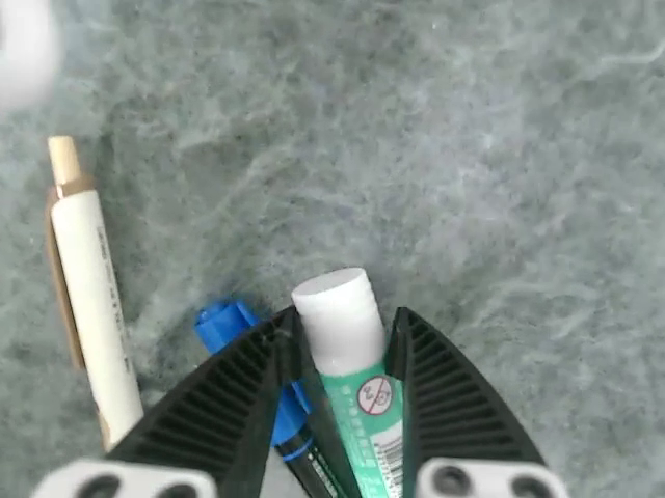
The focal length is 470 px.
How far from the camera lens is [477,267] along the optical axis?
0.126 m

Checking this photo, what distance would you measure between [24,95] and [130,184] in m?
0.034

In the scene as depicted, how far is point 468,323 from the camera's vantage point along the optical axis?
0.128 meters

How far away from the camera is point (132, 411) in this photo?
0.400ft

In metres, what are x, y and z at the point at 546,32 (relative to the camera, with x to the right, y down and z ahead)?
(0.051, -0.055, 0.119)

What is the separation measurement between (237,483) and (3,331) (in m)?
0.087

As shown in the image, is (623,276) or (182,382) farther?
(623,276)

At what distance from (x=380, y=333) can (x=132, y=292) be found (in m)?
0.066

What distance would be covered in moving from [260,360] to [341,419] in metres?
0.026

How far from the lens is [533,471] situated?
7.7 cm

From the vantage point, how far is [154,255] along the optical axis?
12.4 cm

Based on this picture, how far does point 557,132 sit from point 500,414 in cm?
7.5

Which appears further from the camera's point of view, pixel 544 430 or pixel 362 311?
pixel 544 430

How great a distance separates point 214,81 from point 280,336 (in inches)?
2.58

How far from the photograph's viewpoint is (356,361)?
11.2 centimetres

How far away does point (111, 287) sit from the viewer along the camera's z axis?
4.64 inches

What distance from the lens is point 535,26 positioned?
11.8cm

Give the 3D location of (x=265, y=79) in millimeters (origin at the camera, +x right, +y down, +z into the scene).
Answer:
(-19, -43, 118)

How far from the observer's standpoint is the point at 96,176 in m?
0.120

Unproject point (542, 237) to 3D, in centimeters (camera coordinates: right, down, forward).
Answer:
(5.3, -0.3, 12.5)

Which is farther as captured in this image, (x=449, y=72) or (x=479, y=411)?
(x=449, y=72)
